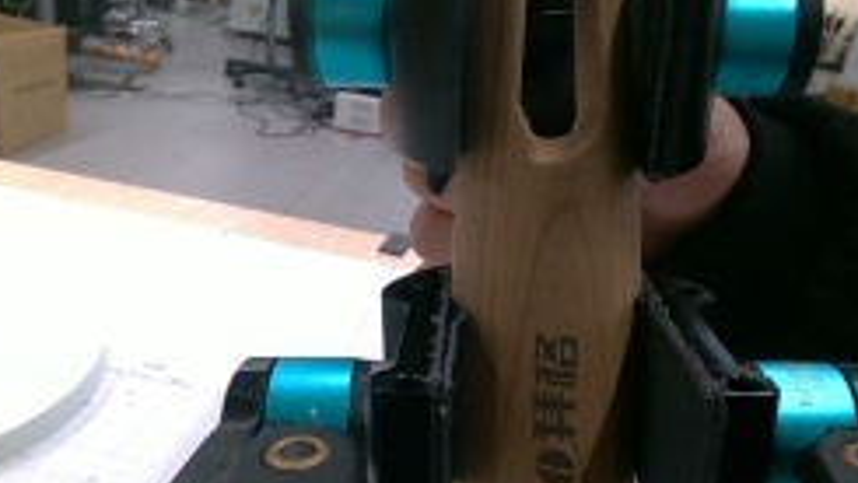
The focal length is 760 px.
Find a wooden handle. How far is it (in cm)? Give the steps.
Location: (544, 285)
Opposite edges: (464, 304), (632, 304)
Span in pixels = 632 - 464 = 168 px
True span ≈ 1.9 cm
Depth = focal length · true span / span in pixels = 760 · 1.9 / 168 = 8.6 cm
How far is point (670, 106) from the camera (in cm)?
7.9
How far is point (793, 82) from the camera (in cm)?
8.3
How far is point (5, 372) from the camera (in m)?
0.35
